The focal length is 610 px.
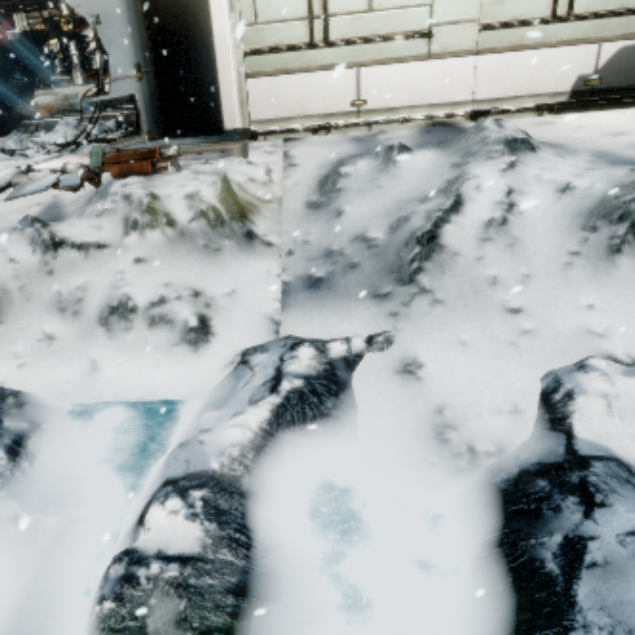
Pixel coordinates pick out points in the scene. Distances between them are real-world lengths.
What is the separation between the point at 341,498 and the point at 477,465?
1116 mm

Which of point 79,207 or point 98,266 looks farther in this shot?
point 79,207

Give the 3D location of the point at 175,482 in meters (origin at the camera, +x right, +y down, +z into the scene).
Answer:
(-1.14, 1.30, 4.73)

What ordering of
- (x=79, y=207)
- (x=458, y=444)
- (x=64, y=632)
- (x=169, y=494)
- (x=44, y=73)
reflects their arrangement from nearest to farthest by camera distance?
1. (x=64, y=632)
2. (x=169, y=494)
3. (x=458, y=444)
4. (x=79, y=207)
5. (x=44, y=73)

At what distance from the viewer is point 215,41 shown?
9702mm

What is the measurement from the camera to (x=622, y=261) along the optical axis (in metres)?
6.86

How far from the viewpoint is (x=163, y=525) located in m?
4.36

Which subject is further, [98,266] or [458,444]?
[98,266]

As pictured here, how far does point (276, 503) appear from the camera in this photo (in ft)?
16.3

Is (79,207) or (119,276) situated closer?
(119,276)

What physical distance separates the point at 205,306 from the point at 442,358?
258 centimetres

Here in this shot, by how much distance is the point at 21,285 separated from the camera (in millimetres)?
6907

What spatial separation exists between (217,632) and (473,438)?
2633 mm

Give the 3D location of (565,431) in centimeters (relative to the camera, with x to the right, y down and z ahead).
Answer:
(197, 92, 535)

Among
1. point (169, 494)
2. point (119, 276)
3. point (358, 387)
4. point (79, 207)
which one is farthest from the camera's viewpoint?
point (79, 207)

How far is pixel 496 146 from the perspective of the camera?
320 inches

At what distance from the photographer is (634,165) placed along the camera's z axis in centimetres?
809

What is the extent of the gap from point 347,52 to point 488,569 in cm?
803

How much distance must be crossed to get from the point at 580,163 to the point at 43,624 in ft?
25.5

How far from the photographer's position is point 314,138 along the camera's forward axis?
33.9ft

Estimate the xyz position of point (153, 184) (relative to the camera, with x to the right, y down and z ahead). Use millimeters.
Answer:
(-2248, -1811, 8054)

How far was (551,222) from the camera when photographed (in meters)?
7.29

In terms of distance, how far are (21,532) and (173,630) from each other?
1.73 meters
